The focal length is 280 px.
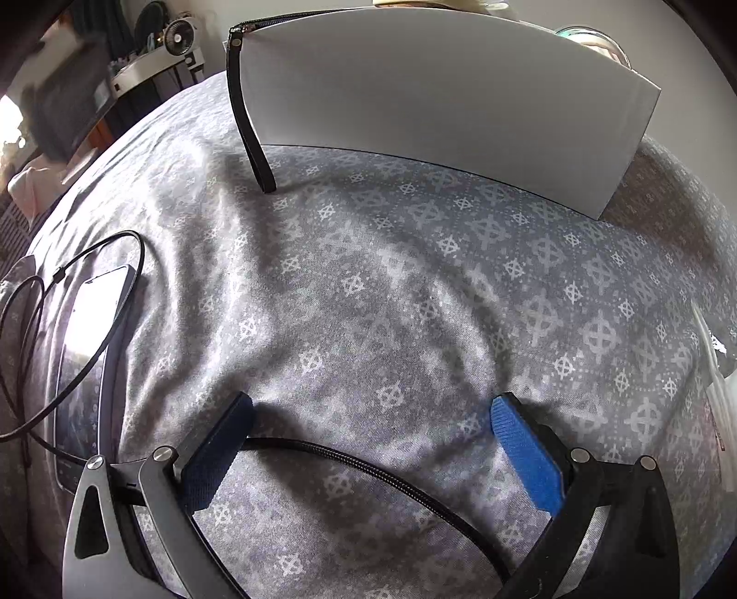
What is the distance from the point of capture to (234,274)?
0.173 meters

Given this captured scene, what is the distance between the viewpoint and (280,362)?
0.480ft

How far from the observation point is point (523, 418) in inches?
3.57

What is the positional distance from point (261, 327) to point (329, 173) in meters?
0.146

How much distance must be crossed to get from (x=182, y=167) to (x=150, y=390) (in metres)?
0.222

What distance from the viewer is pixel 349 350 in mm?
148

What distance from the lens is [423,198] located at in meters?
0.200

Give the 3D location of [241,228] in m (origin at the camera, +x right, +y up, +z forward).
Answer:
(-0.095, 0.061, 0.189)

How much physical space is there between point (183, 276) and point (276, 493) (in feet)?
0.521

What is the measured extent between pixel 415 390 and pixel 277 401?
0.232ft

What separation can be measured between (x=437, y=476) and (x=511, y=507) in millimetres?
45

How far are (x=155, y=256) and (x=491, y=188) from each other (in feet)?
0.943

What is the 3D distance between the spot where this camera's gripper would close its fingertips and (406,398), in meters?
0.020

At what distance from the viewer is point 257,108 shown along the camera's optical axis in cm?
21.5

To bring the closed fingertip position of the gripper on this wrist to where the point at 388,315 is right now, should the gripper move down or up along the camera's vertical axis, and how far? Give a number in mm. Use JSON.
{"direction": "up", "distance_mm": 34}

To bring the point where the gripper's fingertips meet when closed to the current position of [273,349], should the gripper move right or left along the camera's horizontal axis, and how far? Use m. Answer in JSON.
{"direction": "left", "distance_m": 0.053}

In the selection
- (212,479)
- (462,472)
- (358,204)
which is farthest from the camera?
(358,204)

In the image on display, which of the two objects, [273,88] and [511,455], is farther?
[273,88]

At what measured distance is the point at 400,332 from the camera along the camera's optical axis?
0.495 ft

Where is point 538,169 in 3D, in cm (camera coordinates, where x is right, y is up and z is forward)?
(13.6, 11.4, 17.7)

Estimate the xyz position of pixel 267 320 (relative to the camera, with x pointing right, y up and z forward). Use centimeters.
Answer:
(-5.9, -0.5, 15.8)

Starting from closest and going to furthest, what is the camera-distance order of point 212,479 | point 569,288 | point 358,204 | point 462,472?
point 212,479 < point 462,472 < point 569,288 < point 358,204

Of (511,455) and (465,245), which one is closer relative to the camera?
(511,455)

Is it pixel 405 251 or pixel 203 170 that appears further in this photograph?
pixel 203 170

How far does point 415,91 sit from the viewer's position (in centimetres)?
16.4

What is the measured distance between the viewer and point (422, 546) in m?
0.098

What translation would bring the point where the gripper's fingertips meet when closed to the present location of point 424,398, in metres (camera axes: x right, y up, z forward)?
(0.027, -0.007, 0.005)
